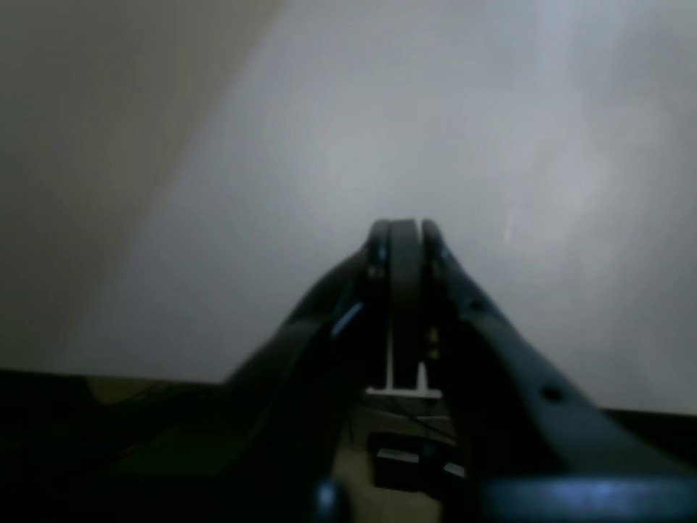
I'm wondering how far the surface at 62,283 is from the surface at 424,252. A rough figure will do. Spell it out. Twenty centimetres.
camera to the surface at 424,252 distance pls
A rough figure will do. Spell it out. Ten centimetres.
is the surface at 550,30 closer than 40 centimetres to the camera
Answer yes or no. Yes.
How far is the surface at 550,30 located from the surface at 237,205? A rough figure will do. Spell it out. Nineteen centimetres.
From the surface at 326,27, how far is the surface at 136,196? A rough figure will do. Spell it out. Thirteen centimetres.
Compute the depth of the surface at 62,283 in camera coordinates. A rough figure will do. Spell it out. Twenty-two centimetres.
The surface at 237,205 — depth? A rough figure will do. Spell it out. Twenty-one centimetres.
